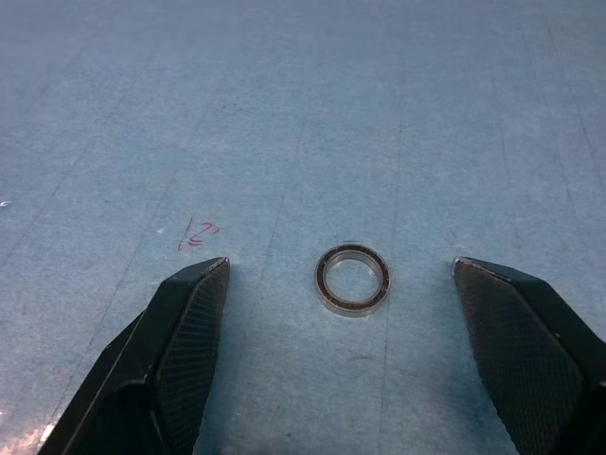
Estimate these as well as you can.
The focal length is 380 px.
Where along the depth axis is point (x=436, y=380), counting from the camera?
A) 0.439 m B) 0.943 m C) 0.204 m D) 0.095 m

D) 0.095 m

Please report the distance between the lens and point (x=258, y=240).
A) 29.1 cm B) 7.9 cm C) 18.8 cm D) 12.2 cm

D) 12.2 cm

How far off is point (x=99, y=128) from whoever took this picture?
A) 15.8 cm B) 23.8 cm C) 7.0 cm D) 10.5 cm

A) 15.8 cm

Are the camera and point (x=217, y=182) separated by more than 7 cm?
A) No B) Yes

B) Yes

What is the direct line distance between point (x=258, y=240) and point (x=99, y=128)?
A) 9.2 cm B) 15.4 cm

A) 9.2 cm

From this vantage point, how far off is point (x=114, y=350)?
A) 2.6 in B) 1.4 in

A) 2.6 in

